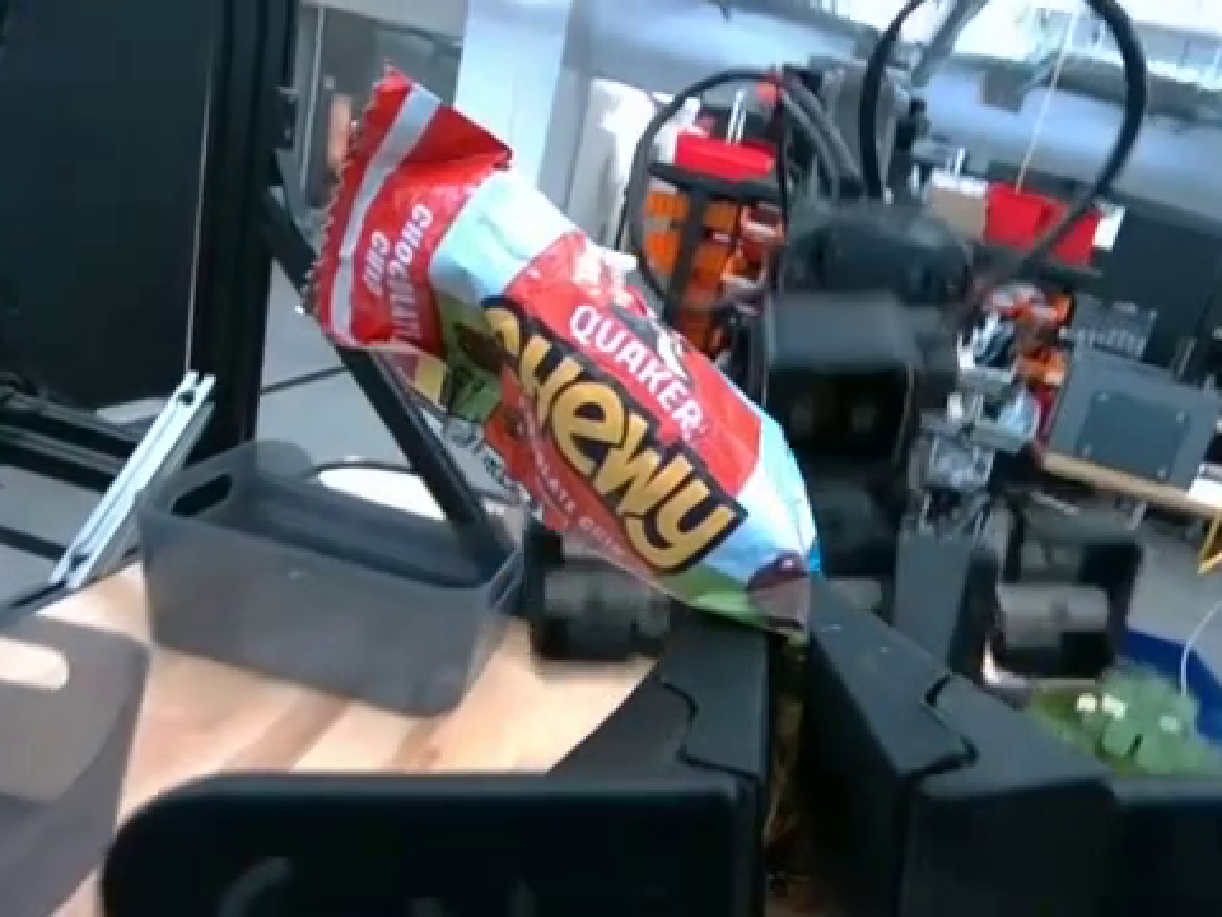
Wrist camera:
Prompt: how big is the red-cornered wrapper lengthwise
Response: 2.7 inches.

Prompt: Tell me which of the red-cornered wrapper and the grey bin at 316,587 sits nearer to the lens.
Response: The red-cornered wrapper.

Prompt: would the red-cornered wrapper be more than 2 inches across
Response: No.

